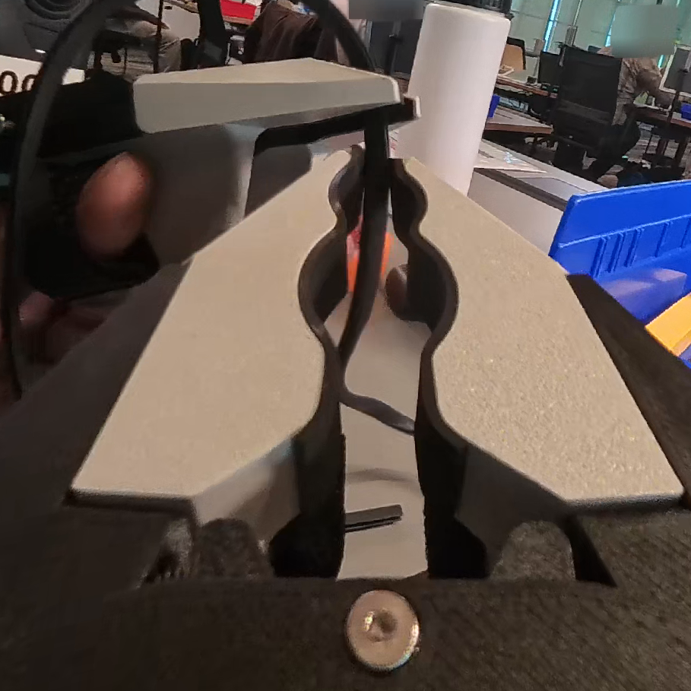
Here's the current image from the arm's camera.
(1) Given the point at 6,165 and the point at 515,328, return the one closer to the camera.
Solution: The point at 515,328.
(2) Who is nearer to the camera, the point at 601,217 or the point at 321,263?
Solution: The point at 321,263.
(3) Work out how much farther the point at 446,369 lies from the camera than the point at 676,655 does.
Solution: 1.0 inches.
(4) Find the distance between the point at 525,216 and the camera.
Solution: 24.1 inches.
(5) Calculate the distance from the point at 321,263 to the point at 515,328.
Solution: 1.3 inches.
